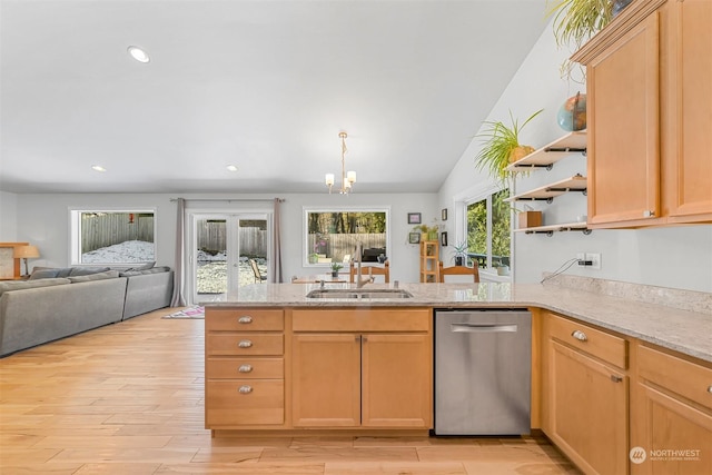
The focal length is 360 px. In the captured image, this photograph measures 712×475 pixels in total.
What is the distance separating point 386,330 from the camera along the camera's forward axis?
6.91ft

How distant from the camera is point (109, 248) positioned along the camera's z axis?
23.2 feet

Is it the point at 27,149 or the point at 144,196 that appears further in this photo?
the point at 144,196

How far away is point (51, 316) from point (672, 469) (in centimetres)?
549

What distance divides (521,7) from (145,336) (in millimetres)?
5327

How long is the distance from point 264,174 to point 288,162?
2.10ft

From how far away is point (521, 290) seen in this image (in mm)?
2514

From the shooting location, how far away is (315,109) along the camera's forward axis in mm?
4234

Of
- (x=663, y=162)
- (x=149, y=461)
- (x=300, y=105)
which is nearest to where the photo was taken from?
(x=663, y=162)

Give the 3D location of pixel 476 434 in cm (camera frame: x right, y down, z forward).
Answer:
(71, 116, 212)

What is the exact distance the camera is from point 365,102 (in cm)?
411

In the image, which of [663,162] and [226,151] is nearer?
[663,162]

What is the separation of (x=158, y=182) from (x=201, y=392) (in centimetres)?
467

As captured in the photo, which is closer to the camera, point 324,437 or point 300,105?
point 324,437

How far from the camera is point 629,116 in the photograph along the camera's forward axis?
1690 millimetres

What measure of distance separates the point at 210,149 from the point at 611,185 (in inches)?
191

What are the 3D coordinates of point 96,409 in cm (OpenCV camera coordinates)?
(-187, 124, 258)

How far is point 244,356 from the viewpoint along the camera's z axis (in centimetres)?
212

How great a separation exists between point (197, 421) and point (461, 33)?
3697mm

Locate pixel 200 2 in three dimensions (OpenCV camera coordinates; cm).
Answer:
(-124, -188, 287)

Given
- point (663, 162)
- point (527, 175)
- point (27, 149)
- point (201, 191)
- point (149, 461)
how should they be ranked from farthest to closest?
point (201, 191), point (27, 149), point (527, 175), point (149, 461), point (663, 162)

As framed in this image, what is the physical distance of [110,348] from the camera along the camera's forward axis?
13.2 feet

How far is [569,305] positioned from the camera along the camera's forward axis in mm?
1952
